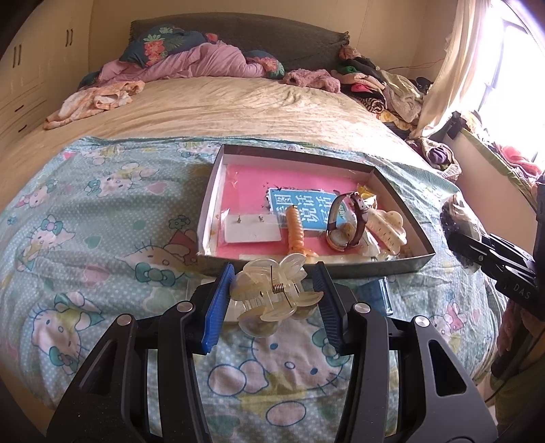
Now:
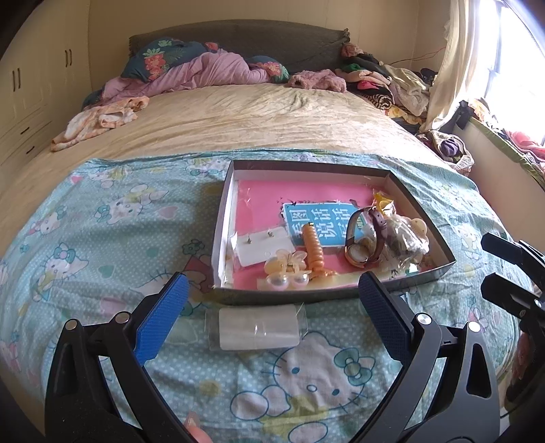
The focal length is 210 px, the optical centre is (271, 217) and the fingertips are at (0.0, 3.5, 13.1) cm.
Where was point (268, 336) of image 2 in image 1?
[247, 308]
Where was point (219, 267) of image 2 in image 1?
[204, 239]
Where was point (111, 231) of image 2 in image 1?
[100, 204]
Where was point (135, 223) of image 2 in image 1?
[124, 197]
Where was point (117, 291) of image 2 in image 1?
[101, 260]
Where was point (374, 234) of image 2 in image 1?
[356, 220]
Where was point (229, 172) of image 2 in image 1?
[218, 156]
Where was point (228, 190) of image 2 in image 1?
[217, 172]
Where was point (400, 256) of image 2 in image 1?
[379, 244]
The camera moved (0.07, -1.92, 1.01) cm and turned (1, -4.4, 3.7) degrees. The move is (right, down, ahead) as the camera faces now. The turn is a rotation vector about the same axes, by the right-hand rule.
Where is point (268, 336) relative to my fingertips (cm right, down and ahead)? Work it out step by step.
In image 1: (247, 308)
Lens distortion: too large to triangulate
Depth by eye: about 16.0 cm
Right of the camera: about -0.3 cm
Down from the camera: about 10.2 cm
From the fingertips = (right, down, depth) - fingertips = (-0.3, 10.2, 16.0) - (0.0, 3.5, 13.1) = (-0.3, 6.7, 2.9) cm
Between the fingers? no
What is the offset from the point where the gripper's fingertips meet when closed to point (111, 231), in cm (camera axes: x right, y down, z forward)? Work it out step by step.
In image 1: (100, 204)
Lens distortion: too large to triangulate
Depth by eye: about 23.4 cm
Right of the camera: about -22.8 cm
Down from the camera: about 2.0 cm
From the fingertips = (right, down, depth) - fingertips = (-22.8, 2.0, 23.4) - (0.0, 3.5, 13.1) = (-22.8, -1.5, 10.3) cm
Between the fingers? no
